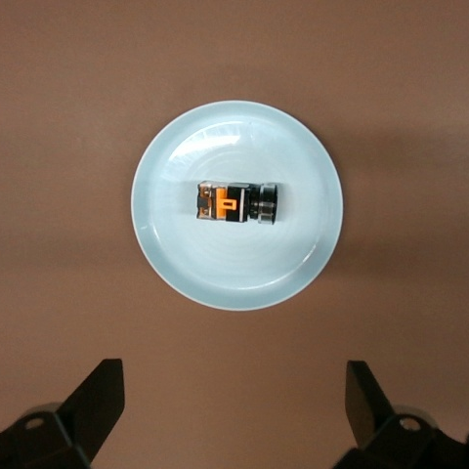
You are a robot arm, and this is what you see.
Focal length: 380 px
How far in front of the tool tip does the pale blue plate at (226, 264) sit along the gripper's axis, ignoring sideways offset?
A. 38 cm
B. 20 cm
B

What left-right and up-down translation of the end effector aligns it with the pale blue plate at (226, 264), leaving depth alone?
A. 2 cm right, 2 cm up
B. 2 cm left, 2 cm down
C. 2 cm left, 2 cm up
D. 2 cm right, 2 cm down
C

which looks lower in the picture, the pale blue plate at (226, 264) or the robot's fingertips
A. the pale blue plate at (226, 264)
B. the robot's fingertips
B

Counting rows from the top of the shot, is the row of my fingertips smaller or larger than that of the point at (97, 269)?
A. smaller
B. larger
B

